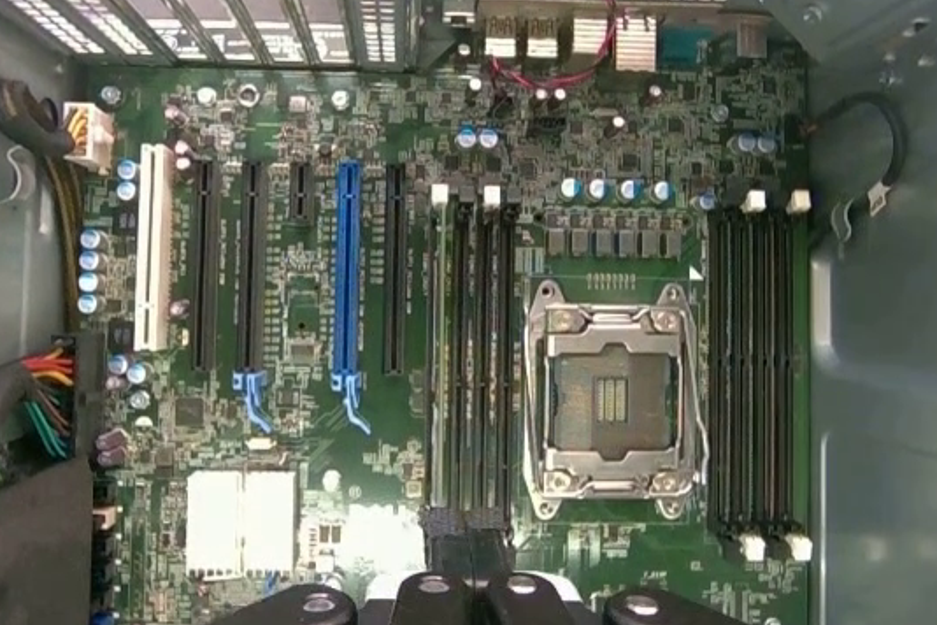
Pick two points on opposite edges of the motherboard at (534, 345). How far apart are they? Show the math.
True size ~ 31.1 cm
Edges: (109, 349), (806, 344)
Size in the image = sqrt((806 - 109)**2 + (349 - 344)**2) = 697 px
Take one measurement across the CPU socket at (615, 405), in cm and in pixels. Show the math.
True size ~ 8.4 cm
Edges: (615, 306), (615, 497)
Size in the image = 497 - 306 = 191 px
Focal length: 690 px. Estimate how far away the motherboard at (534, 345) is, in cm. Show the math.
Depth = focal length * true size / size in the image = 690 * 31.1 / 697 = 30.8 cm
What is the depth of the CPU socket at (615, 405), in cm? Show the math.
Depth = focal length * true size / size in the image = 690 * 8.4 / 191 = 30.3 cm
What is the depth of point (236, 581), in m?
0.299
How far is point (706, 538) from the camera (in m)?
0.309
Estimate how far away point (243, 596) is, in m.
0.299
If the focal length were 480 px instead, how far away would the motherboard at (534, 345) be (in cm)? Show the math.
Depth = focal length * true size / size in the image = 480 * 31.1 / 697 = 21.4 cm
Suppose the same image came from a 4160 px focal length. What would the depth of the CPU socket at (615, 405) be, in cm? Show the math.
Depth = focal length * true size / size in the image = 4160 * 8.4 / 191 = 183.0 cm
